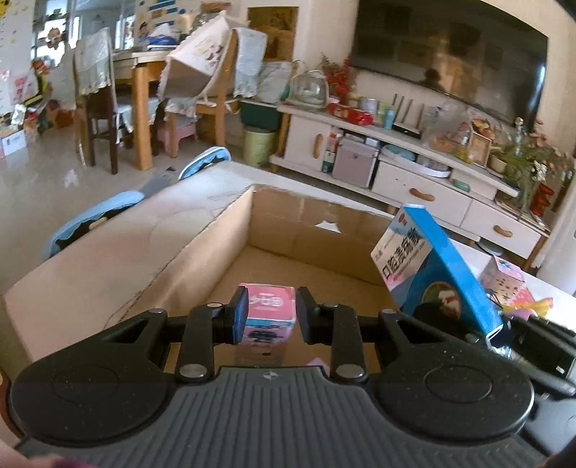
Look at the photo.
[INFO] the point at <354, 84> distance to camera: 134.5 cm
[INFO] d(the point at <260, 178>, the point at <482, 138>): 119.2 cm
[INFO] the point at <462, 212> distance from lens: 106.4 cm
[INFO] camera proximity the point at <260, 178> vs the point at <185, 64>: The point at <260, 178>
[INFO] depth at the point at <477, 212>: 101.5 cm
[INFO] proximity winner the point at <299, 17> vs the point at <482, 138>: The point at <482, 138>
